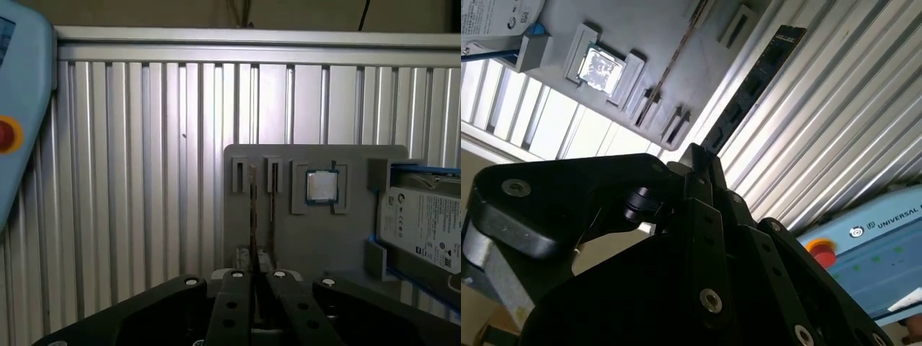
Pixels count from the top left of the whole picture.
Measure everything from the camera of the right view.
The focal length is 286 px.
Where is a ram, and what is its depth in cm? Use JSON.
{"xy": [748, 93], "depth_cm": 13.4}
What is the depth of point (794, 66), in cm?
28.2
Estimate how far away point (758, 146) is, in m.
0.325
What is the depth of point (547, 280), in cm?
6.5
